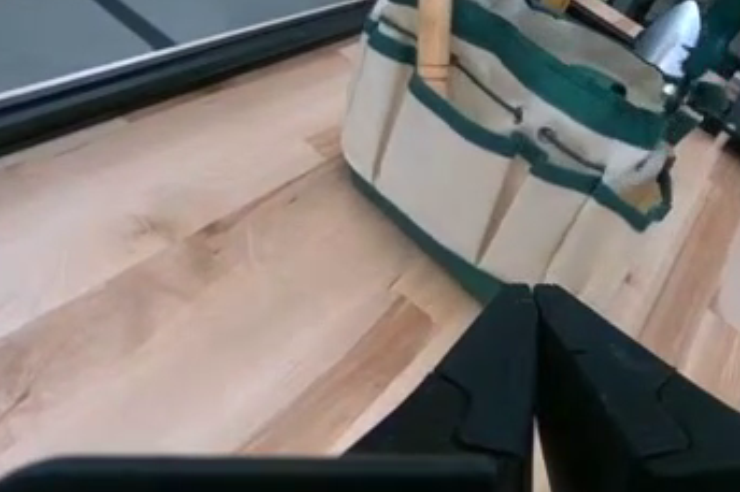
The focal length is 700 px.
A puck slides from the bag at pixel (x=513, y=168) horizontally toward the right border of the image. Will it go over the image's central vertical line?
no
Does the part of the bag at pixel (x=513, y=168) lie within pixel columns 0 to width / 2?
no
